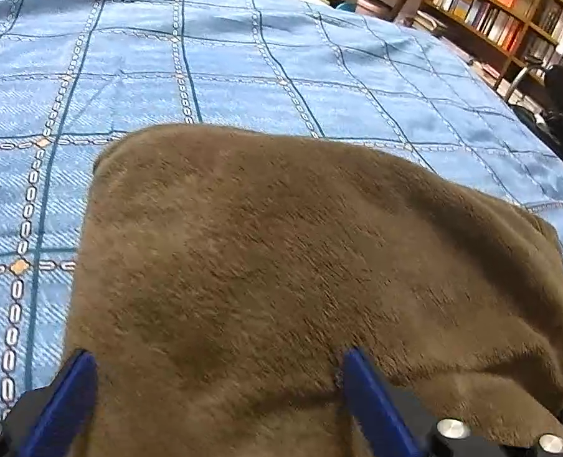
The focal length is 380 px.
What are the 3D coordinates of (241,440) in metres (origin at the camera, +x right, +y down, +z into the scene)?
(-0.011, 0.067, 0.108)

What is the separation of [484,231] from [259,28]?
51.4 centimetres

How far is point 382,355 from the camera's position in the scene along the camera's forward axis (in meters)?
0.129

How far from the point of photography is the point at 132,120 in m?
0.313

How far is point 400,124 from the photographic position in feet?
1.556

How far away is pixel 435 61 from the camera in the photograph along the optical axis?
73.1cm

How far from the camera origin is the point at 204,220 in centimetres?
14.5

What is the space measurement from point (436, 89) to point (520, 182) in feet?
0.785

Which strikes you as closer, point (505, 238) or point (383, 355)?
point (383, 355)

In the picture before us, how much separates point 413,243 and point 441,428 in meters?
0.100

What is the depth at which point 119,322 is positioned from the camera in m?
0.123

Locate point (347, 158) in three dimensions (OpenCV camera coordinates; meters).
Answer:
(0.032, -0.033, 0.179)

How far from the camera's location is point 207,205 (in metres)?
0.149

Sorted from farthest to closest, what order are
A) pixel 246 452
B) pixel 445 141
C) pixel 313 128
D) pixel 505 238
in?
pixel 445 141
pixel 313 128
pixel 505 238
pixel 246 452

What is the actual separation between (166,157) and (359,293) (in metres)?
0.102

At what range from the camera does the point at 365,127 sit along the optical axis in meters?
0.435

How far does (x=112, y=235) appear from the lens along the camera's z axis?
146mm

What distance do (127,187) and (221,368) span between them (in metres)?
0.092

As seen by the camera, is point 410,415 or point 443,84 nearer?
point 410,415

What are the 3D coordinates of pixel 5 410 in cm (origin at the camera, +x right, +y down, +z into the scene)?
(-12.2, 8.3, 12.7)

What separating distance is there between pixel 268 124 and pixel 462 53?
2.352m

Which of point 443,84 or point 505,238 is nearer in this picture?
point 505,238

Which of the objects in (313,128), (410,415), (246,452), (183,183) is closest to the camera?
(410,415)
